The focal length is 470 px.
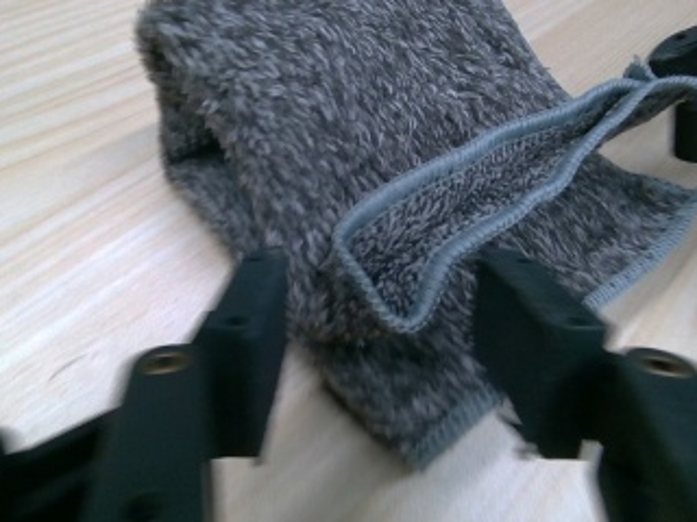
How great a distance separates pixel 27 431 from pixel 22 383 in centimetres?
1.2

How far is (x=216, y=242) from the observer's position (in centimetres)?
14.6

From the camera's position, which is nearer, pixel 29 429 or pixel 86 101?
pixel 29 429

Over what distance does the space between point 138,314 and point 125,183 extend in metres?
0.048

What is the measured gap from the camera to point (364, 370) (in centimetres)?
12.7

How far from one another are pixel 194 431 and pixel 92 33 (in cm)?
19.4

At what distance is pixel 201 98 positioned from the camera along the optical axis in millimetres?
131

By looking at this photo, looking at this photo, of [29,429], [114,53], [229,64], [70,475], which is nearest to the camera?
[70,475]

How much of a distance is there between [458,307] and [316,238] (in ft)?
0.145

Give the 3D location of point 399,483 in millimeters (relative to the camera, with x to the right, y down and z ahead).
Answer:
(13, 56, 117)

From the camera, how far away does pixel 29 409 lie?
4.49 inches

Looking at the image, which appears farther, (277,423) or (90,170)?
(90,170)

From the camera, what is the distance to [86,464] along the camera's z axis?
0.204 ft

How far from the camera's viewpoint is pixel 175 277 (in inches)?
5.43

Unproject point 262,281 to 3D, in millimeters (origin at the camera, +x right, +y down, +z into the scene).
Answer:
(-16, 4, 86)

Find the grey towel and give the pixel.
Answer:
[393, 185]

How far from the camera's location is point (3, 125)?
0.518 ft

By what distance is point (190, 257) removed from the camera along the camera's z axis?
14.2 centimetres
